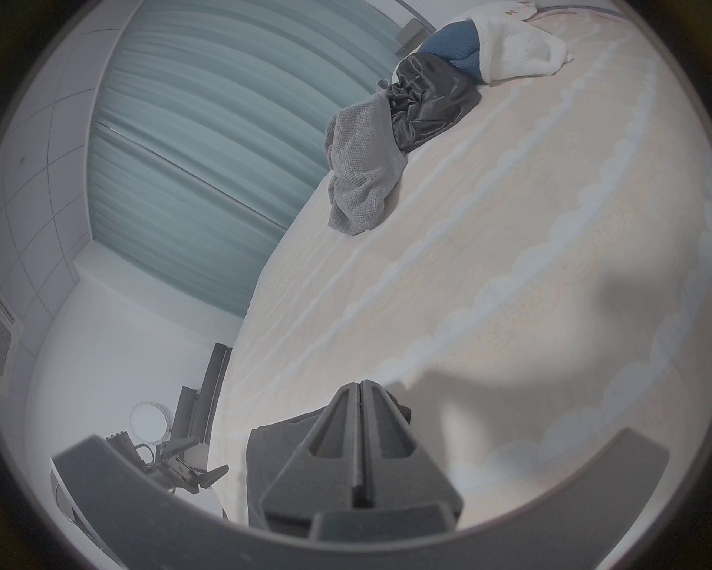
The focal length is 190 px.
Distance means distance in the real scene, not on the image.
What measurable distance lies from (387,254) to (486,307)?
113mm

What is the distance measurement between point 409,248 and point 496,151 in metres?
0.122

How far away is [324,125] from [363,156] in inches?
47.60

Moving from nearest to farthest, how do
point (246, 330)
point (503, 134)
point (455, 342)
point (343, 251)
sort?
point (455, 342) < point (503, 134) < point (343, 251) < point (246, 330)

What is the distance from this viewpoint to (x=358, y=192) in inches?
8.45

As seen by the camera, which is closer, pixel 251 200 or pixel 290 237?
pixel 290 237

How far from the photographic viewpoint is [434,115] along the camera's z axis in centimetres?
19.5

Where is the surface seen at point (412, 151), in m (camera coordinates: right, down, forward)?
(0.088, -0.206, 0.254)

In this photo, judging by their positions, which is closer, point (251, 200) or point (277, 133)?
point (277, 133)

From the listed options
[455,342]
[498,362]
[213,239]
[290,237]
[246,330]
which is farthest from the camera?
[213,239]

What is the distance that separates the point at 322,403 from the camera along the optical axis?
6.58 inches

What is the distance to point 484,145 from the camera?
0.137 m

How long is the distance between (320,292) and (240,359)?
61.0cm

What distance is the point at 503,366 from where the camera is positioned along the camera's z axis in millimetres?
74

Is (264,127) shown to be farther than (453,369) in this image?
Yes

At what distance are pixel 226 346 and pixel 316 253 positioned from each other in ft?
8.068

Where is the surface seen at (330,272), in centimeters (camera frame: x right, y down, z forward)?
(-3.7, -2.0, 28.6)

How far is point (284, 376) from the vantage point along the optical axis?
0.260 m

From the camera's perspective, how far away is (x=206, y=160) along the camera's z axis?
1.047 meters

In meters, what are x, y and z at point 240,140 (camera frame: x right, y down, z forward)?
(-0.802, -1.003, 1.011)

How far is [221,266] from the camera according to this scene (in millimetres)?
1758

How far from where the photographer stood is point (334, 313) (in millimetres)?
223
